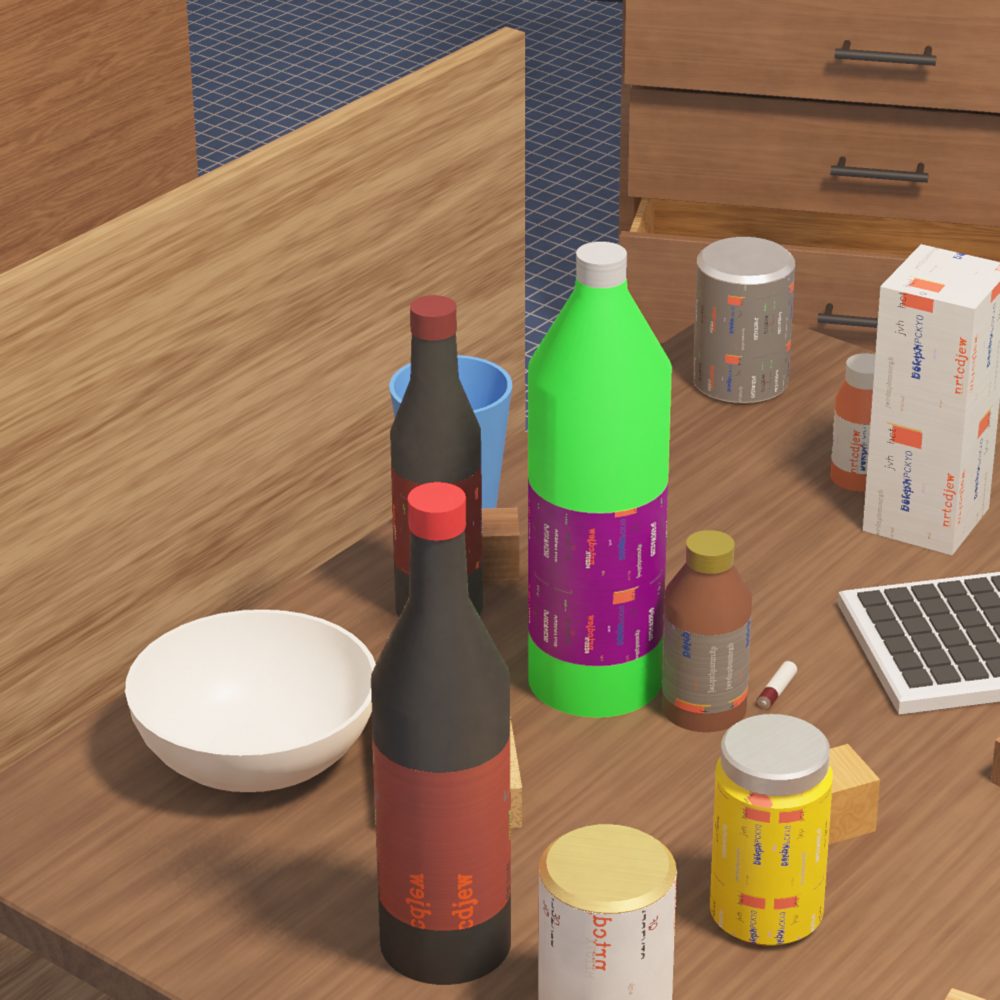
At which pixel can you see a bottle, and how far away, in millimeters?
[435,439], 1844 millimeters

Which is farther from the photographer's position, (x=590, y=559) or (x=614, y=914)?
(x=590, y=559)

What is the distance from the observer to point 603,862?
153.3 cm

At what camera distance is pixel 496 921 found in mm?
1608

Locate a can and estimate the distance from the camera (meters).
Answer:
(743, 320), 2.135 meters

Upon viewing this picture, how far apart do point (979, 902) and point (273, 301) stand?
80.3cm

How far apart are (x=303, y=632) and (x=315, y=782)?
10.8 centimetres

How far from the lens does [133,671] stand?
1779 mm

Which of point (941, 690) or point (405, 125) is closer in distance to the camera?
point (941, 690)

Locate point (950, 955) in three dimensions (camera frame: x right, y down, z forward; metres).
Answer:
(0.258, 0.261, 1.634)

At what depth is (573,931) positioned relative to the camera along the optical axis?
4.978 feet

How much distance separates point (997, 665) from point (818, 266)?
4.469 feet

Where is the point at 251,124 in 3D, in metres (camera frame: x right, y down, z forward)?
(-0.366, -0.553, 4.197)

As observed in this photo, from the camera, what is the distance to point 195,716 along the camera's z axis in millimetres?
1818

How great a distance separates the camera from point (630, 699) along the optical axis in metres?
1.832

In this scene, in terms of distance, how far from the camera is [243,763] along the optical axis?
1708 millimetres

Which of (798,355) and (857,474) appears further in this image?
(798,355)

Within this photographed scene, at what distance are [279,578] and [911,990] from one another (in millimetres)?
858

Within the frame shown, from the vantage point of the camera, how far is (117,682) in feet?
7.236
